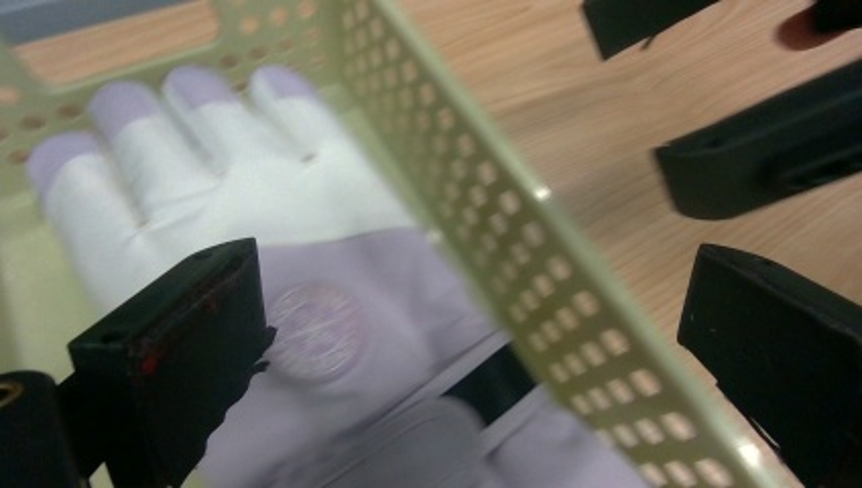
Which way across the photo must the round badge near 312,352 be dragged so that it reaches the basket near 594,350? Answer right or left.
Right.
Moving the basket near 594,350 horizontally to reach the glove near 204,169: right or left?
Left.
To get to the basket near 594,350, does the glove near 204,169 need to travel up or down in the frame?
Down.
To get to the round badge near 312,352, does the glove near 204,169 need to travel up or down in the frame?
Down.
In terms of width, is the round badge near 312,352 smaller than 4 cm? Write 1 for yes and 0 for no.
1
